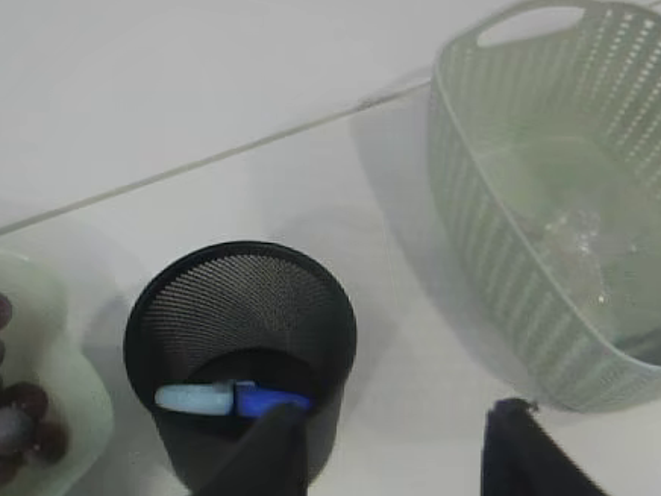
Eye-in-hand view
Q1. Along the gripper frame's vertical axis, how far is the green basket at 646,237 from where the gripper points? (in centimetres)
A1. down: 7.4 centimeters

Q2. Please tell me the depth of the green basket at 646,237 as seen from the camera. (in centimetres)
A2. 44.1 centimeters

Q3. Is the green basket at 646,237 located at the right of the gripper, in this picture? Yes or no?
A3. yes

